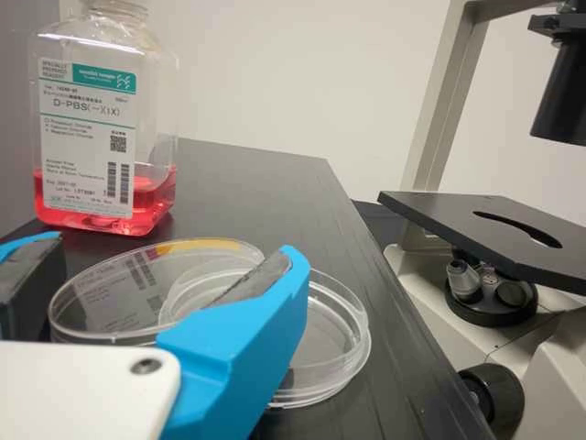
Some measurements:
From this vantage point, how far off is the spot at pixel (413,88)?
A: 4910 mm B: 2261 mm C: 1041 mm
C: 1041 mm
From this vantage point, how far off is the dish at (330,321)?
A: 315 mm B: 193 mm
B: 193 mm
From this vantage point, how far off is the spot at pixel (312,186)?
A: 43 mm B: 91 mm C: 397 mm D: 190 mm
C: 397 mm
